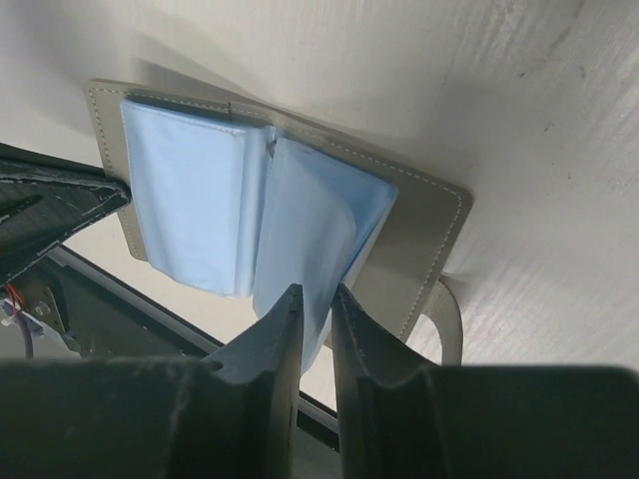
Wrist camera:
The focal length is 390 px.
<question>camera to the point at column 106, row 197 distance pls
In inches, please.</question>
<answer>Roughly 7.0 in.</answer>
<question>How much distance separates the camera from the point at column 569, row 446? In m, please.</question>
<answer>Roughly 0.029 m.</answer>
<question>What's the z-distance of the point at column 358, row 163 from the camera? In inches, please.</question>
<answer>Roughly 6.0 in.</answer>
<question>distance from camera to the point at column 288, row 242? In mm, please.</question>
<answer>Roughly 159 mm.</answer>
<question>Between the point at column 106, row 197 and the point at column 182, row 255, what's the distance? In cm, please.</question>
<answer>Roughly 4.4 cm.</answer>
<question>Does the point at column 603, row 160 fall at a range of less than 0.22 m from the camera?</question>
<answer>Yes.</answer>
